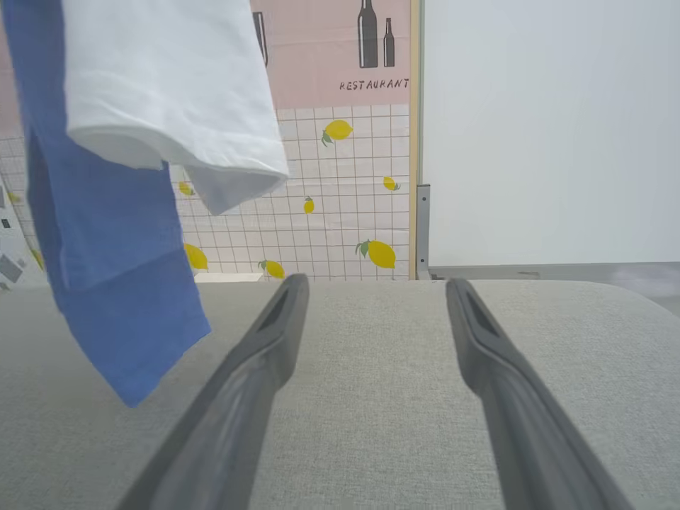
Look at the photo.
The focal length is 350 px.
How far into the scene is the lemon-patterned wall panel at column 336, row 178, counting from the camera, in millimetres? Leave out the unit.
974

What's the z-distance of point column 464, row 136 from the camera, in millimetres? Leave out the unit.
988

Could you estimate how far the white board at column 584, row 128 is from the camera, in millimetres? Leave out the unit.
930

